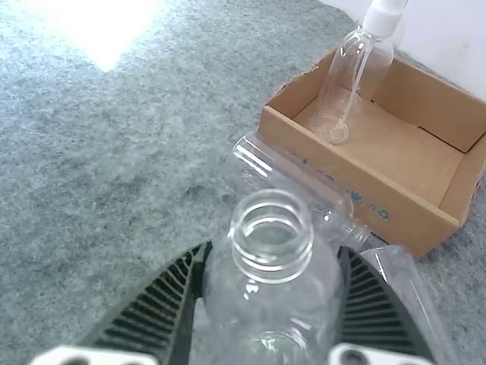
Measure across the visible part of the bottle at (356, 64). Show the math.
Actual size ≈ 4.2 cm
Opposite edges: (336, 53), (381, 79)
Size in pixels = √((381 − 336)² + (79 − 53)²) = 52 px
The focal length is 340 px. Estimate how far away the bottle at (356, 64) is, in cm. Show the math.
Depth = focal length × actual size / size in pixels = 340 × 4.2 / 52 = 27.5 cm
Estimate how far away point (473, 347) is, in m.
0.234
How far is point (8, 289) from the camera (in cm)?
20.9
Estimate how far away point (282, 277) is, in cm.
10.9
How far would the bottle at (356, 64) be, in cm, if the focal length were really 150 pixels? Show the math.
Depth = focal length × actual size / size in pixels = 150 × 4.2 / 52 = 12.1 cm
